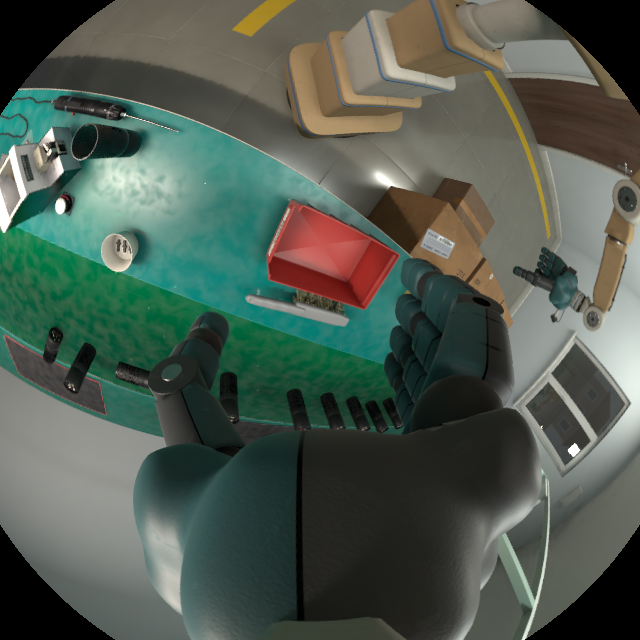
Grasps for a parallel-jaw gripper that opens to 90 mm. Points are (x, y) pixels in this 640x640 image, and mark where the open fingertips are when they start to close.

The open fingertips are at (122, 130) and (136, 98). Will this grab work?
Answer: No

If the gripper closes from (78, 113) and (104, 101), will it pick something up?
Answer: No

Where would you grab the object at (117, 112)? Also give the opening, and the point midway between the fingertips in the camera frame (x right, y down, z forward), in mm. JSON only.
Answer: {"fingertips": [[84, 119], [95, 95]], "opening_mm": 57, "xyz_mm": [-473, -437, 132]}

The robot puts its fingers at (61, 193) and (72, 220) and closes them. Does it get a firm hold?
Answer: No

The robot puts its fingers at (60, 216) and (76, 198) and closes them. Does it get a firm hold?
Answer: Yes

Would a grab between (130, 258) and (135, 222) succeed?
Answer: No

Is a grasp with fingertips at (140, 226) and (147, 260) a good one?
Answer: No

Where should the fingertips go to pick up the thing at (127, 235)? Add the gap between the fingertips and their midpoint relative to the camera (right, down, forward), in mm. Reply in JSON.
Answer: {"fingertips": [[123, 224], [140, 257]], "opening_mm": 88, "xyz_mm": [-411, -172, 361]}

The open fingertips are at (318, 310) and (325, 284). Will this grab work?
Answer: No

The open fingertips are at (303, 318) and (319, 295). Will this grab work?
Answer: Yes

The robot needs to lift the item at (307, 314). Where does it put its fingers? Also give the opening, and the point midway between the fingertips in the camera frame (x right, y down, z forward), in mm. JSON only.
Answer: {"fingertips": [[297, 318], [308, 293]], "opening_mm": 78, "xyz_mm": [-42, -35, 572]}

